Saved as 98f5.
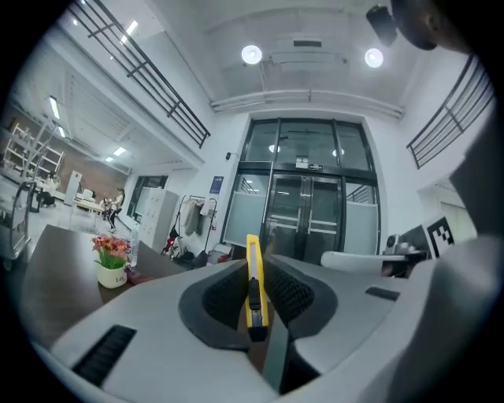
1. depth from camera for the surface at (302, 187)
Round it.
about 8 feet
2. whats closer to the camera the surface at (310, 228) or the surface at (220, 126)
the surface at (310, 228)
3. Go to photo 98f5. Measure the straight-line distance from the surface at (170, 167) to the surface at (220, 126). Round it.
about 7 feet
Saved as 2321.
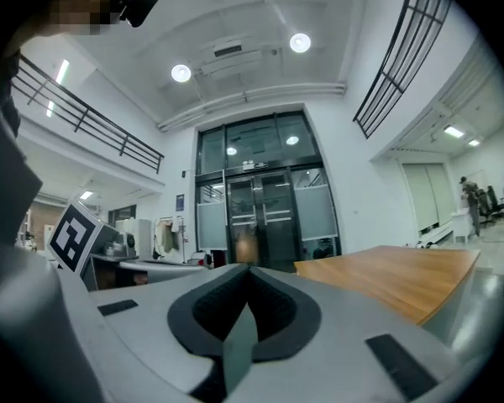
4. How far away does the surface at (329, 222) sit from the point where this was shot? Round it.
about 8 feet
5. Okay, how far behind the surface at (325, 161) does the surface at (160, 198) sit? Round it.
about 2 feet
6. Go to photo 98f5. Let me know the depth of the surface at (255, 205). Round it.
about 9 feet
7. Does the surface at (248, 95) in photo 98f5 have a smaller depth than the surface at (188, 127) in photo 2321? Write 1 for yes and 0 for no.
1
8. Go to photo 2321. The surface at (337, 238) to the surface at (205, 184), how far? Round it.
about 11 feet
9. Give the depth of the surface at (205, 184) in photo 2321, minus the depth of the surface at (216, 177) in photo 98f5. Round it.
2 feet
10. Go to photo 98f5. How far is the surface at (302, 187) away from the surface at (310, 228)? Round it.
about 3 feet
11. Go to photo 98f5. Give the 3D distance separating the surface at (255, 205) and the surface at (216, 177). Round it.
about 4 feet
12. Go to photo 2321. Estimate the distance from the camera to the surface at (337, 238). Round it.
about 8 feet
